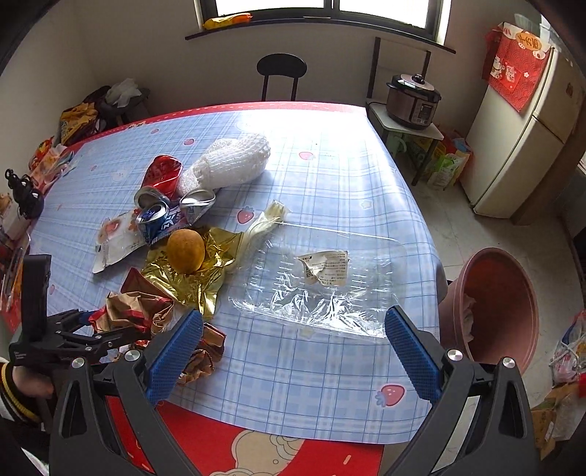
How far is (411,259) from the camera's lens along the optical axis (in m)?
0.24

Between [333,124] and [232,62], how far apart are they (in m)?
1.02

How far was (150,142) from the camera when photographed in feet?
1.51

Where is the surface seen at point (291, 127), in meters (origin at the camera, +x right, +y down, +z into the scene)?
(0.000, -0.245, 0.430)

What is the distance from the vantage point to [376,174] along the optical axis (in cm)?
32.6

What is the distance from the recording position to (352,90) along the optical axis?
1128 millimetres

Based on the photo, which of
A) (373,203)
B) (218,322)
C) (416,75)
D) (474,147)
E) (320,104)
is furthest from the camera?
(474,147)

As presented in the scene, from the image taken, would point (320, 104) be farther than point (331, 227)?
Yes

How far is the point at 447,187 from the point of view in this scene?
1.31 m

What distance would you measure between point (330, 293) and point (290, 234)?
97 mm

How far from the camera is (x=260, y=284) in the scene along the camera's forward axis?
26.4cm

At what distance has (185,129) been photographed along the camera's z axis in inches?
18.43

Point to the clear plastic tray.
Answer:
[315, 282]

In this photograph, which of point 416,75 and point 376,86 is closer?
point 416,75

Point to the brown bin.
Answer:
(501, 311)

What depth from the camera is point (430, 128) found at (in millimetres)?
961

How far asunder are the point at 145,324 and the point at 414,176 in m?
1.60

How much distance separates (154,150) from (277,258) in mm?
423

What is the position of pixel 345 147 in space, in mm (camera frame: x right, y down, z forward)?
(101, -181, 388)
